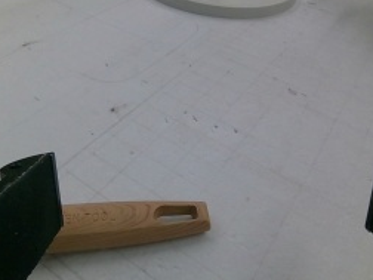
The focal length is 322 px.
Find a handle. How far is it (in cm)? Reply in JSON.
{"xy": [127, 223], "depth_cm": 15.4}
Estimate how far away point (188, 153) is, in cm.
20.9
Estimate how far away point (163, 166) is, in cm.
19.9
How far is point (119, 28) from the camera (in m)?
0.322
